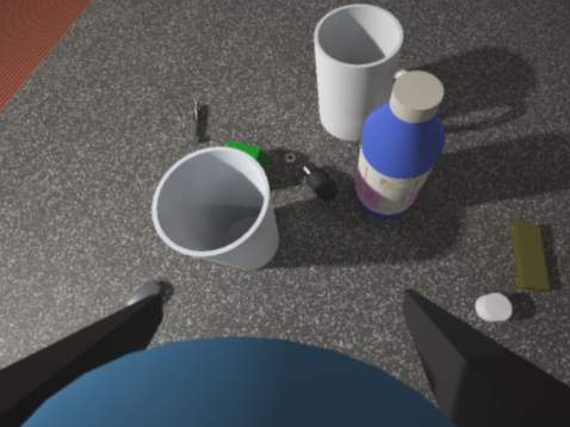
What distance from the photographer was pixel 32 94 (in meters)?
0.446

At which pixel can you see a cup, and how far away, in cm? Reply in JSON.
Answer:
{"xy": [217, 209], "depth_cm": 30.1}

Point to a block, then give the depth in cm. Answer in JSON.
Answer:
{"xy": [530, 257], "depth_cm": 27.2}

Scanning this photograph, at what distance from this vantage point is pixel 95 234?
1.179ft

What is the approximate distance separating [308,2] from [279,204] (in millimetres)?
311

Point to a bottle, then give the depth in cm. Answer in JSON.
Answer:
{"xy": [400, 146], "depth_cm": 20.6}

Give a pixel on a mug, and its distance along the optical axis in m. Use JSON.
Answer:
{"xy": [355, 82], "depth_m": 0.267}

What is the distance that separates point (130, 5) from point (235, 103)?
0.865 ft

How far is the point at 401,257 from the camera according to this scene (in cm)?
30.1

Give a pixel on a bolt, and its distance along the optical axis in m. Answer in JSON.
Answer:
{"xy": [193, 124], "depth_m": 0.379}

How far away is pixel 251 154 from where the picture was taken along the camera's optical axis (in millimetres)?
322

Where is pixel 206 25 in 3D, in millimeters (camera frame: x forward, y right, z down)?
(449, -108, -268)

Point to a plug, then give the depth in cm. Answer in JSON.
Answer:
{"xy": [320, 181], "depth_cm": 31.6}

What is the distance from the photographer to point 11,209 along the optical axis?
386mm

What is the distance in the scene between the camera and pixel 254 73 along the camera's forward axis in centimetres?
40.6

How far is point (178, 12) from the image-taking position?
0.467 meters

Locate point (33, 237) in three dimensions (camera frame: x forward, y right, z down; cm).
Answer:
(36.9, -26.0, 2.3)

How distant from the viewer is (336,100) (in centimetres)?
29.8
